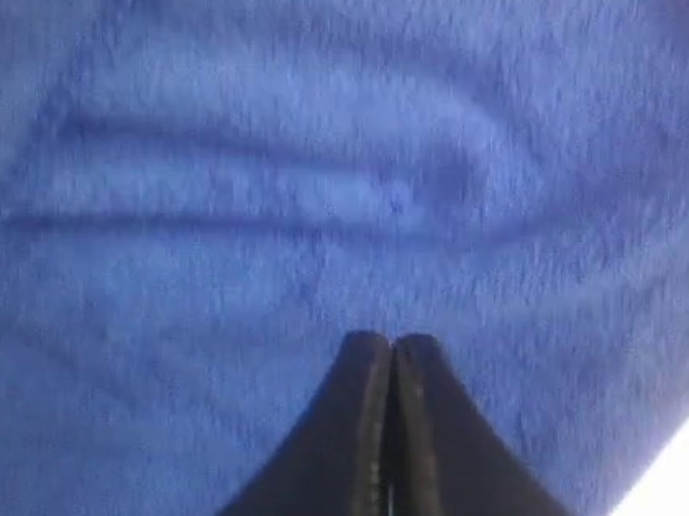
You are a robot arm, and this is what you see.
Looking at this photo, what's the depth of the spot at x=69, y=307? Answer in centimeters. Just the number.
19.0
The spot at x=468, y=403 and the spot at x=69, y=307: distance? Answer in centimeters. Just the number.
12.2
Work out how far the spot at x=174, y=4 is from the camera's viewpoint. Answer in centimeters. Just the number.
17.7
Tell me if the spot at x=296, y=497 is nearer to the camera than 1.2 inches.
Nope.
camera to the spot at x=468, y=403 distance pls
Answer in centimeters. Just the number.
9.6
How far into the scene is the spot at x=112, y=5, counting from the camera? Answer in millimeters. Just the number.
179
